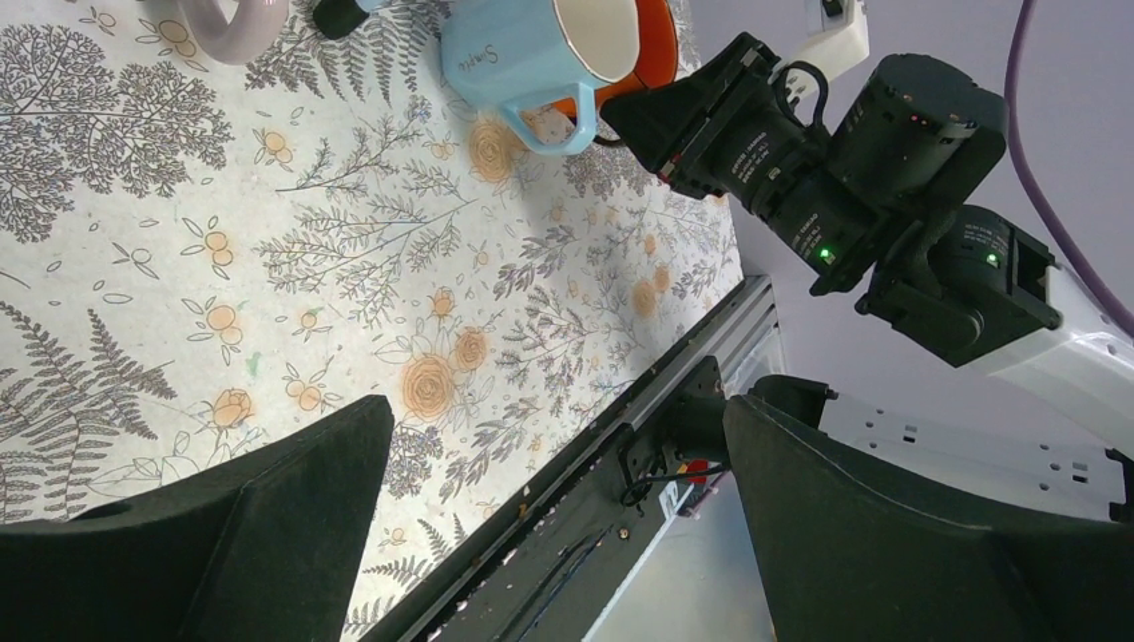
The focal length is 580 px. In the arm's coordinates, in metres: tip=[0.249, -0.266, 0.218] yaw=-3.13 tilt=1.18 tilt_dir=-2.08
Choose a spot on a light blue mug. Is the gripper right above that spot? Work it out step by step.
Light blue mug: pixel (532, 52)
Going straight down, the gripper lands at: (241, 381)
Error right in the image: about 0.111 m
Error up in the image: about 0.182 m
Image right, in the arm's axes = (cos(yaw), sin(yaw)) = (cos(-3.13), sin(-3.13)) = (-1.000, -0.012)
Image up, in the arm's axes = (-sin(yaw), cos(yaw)) = (0.012, -1.000)
Move = error right * image right + error up * image up = 0.111 * (-1.000, -0.012) + 0.182 * (0.012, -1.000) = (-0.109, -0.183) m
New position = tip + move = (0.249, -0.266) + (-0.109, -0.183) = (0.140, -0.449) m
Distance to move = sqrt((-0.109)^2 + (-0.183)^2) = 0.213 m
Lined up (within 0.02 m)? 0.213 >= 0.02, so no
